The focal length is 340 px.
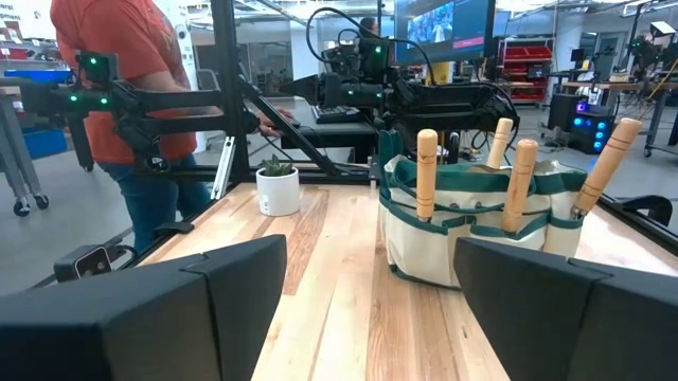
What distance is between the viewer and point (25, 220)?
2739 millimetres

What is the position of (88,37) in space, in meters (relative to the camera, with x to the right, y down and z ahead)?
(-0.572, -0.353, 0.779)

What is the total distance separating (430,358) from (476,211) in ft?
0.474

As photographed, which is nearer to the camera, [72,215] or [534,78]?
[72,215]

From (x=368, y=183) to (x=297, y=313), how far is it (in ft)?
1.432

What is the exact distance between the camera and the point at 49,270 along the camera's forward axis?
6.776 ft

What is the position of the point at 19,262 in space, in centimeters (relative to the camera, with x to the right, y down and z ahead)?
(-200.7, 44.8, 214.6)

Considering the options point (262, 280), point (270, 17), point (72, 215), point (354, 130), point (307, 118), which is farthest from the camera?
point (270, 17)

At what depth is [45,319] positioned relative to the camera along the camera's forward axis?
0.041m

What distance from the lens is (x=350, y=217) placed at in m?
0.603

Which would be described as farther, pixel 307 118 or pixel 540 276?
pixel 307 118

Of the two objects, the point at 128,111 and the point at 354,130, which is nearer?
the point at 128,111

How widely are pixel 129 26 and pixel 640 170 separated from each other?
464.3 centimetres

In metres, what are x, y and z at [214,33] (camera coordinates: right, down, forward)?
(-0.251, -0.321, 0.691)

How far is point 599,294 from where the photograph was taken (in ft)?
0.203

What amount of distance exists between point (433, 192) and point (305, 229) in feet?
0.903

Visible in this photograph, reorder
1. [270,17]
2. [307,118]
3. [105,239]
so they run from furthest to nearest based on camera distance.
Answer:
[270,17] > [105,239] > [307,118]

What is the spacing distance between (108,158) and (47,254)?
1989 mm

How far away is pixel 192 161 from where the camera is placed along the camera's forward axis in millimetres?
895

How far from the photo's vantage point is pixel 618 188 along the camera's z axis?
3158 millimetres

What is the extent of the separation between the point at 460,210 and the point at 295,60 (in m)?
4.857

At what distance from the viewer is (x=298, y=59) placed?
15.652 ft

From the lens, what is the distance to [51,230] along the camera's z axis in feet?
8.473
